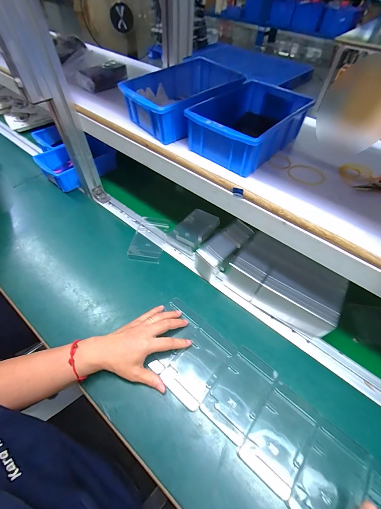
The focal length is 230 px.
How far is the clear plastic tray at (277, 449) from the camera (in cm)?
35.3
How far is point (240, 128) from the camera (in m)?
0.368
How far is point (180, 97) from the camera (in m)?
0.404
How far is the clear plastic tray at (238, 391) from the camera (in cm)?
38.5
